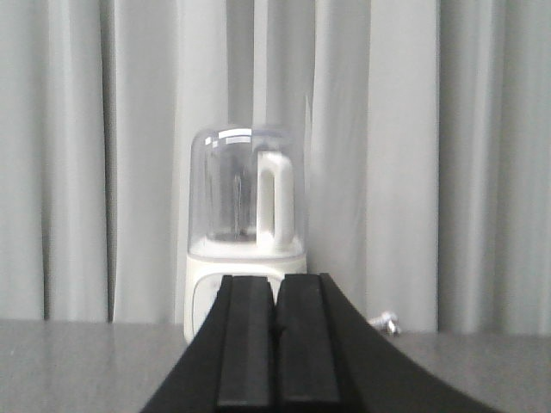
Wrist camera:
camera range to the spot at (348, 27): 31.9 inches.
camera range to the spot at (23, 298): 34.0 inches.
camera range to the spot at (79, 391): 23.6 inches.
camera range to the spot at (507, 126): 32.5 inches.
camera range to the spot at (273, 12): 31.8 inches.
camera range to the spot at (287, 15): 32.1 inches.
